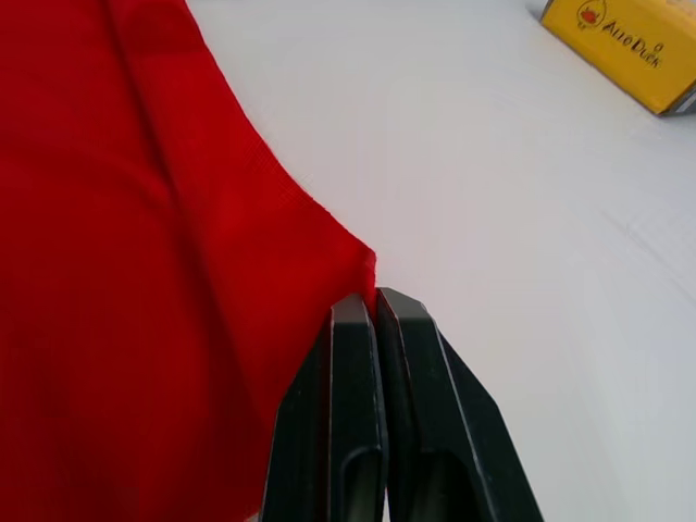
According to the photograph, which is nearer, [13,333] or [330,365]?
[330,365]

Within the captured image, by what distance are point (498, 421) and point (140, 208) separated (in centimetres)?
12.9

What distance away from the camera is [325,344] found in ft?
0.236

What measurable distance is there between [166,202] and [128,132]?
41 mm

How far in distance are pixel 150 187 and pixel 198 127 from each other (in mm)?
32

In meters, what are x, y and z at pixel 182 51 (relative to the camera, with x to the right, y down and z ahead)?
(-0.075, -0.093, 0.191)

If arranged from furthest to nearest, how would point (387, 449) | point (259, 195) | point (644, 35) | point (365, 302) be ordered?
point (644, 35) > point (259, 195) > point (365, 302) > point (387, 449)

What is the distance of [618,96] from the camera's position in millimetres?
451

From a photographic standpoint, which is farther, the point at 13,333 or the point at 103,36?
the point at 103,36

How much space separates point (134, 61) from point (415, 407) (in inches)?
7.46

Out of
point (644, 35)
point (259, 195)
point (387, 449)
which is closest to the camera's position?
point (387, 449)

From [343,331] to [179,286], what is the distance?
74 millimetres

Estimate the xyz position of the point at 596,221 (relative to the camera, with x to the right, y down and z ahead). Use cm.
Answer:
(15.5, -2.3, 26.4)

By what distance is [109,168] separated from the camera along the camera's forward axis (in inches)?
5.87

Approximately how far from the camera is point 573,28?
49.9 cm

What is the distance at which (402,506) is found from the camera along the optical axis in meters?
0.060

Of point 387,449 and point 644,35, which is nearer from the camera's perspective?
point 387,449

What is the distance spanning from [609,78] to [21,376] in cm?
58.2

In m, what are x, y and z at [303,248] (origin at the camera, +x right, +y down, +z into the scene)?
(-0.013, -0.003, 0.124)

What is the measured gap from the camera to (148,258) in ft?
0.435

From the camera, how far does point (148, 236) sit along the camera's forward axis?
137 mm

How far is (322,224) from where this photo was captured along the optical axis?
131 millimetres

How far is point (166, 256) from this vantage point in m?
0.134
